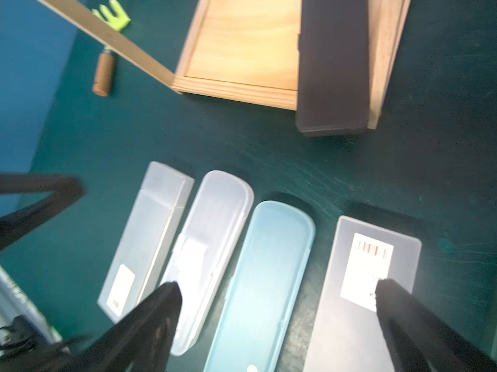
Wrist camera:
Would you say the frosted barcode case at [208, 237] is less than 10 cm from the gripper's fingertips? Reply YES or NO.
NO
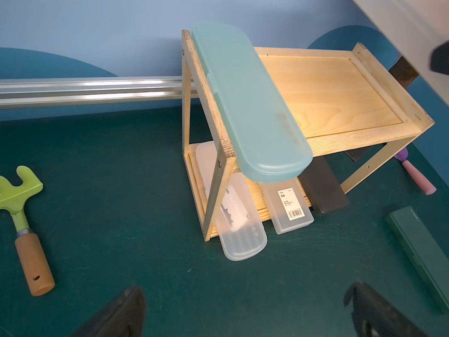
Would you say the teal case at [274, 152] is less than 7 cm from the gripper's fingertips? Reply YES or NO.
NO
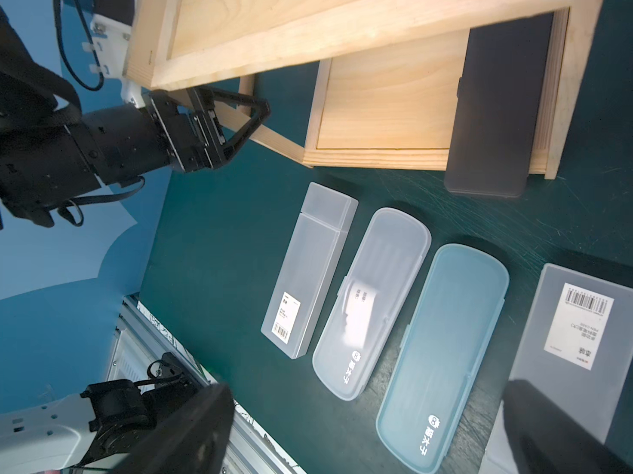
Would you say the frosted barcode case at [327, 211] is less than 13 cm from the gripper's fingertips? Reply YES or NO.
NO
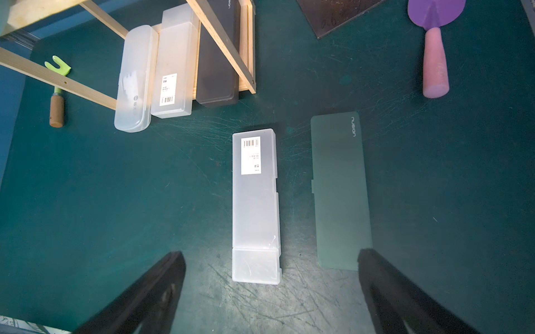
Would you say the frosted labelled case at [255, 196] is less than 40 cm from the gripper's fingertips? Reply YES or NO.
YES
